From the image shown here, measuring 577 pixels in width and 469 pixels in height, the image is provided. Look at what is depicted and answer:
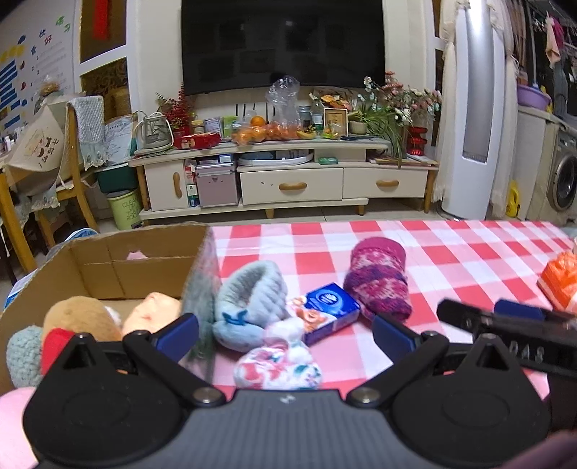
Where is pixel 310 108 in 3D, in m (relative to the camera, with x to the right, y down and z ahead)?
(0.131, -0.812, 1.353)

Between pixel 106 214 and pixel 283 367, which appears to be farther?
pixel 106 214

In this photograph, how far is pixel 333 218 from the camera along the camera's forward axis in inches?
55.45

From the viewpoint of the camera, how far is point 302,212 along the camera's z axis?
57.62 inches

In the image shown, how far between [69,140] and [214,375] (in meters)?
1.43

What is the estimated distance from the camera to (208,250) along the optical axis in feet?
0.79

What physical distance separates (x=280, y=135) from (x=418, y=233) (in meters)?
0.97

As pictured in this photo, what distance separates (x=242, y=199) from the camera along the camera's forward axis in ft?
4.49

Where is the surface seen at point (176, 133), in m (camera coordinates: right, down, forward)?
(-0.597, -0.653, 1.275)

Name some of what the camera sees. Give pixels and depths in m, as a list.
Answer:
- magenta knit roll (379, 284): 0.257 m
- blue tissue pack (330, 310): 0.264 m
- cardboard box (151, 260): 0.280 m
- light blue knit roll (252, 303): 0.234 m
- TV cabinet (288, 177): 1.296 m

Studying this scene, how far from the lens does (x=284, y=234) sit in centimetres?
44.8

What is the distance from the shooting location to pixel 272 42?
1.12 meters

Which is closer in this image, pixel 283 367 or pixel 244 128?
pixel 283 367

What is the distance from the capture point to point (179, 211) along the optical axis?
135.0cm

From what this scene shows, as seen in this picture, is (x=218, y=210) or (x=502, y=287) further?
(x=218, y=210)

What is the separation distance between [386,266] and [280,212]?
1.23 meters

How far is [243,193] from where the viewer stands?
51.92 inches

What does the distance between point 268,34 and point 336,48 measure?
380mm
